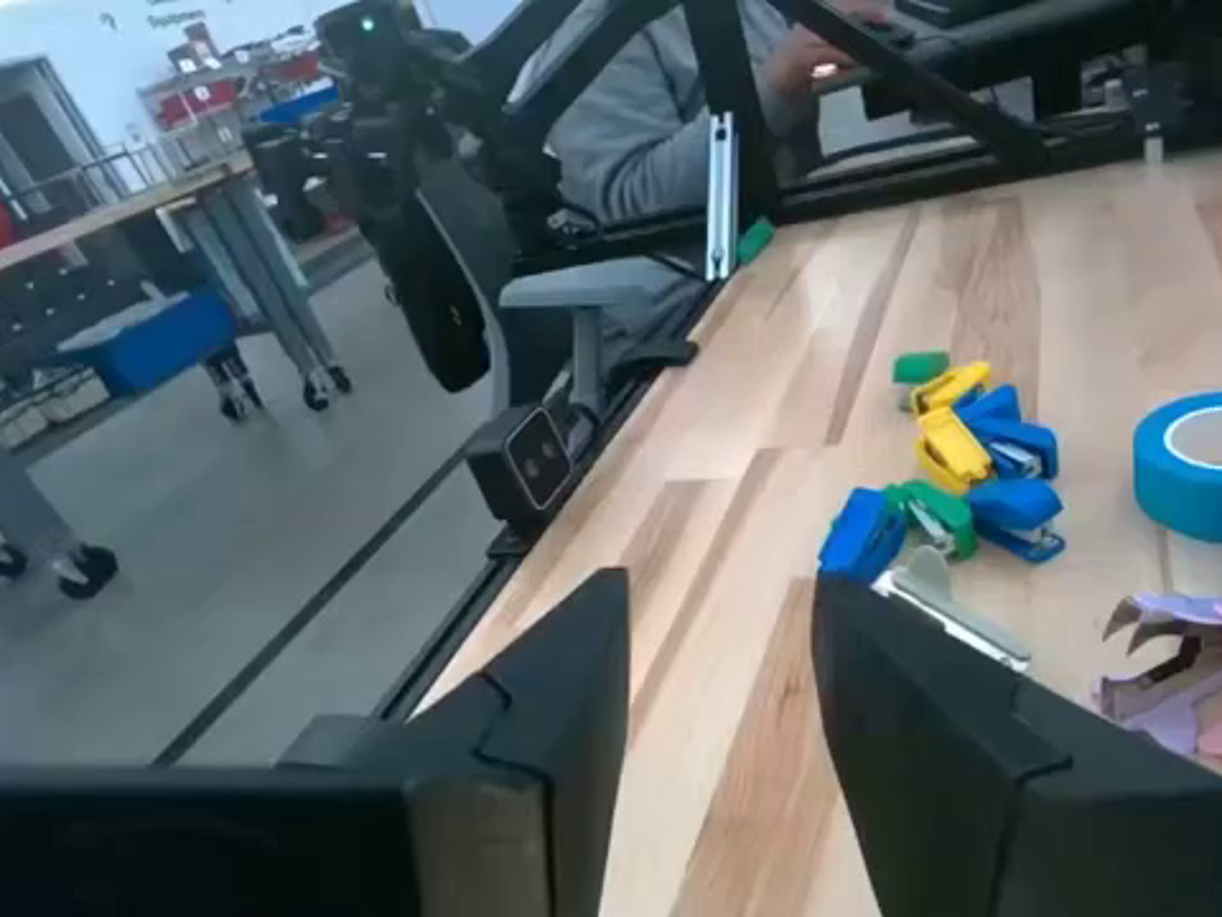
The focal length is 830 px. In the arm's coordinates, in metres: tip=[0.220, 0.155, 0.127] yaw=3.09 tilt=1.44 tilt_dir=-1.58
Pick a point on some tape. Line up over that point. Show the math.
Tape: at (1207, 462)
Spot straight below the gripper: below the image
Offset right in the image ≈ 0.162 m
Offset up in the image ≈ 0.181 m
Image right, in the arm's axes = (cos(yaw), sin(yaw)) = (cos(3.09), sin(3.09)) = (-0.999, 0.052)
Image up, in the arm's axes = (-sin(yaw), cos(yaw)) = (-0.052, -0.999)
Move = offset right · image right + offset up · image up = 0.162 · (-0.999, 0.052) + 0.181 · (-0.052, -0.999) = (-0.171, -0.172) m
Goal = tip + move = (0.220, 0.155) + (-0.171, -0.172) = (0.049, -0.017) m
Length of the move = √((-0.171)² + (-0.172)²) = 0.243 m
Lined up to begin with (within 0.02 m)? 0.243 ≥ 0.02, so no
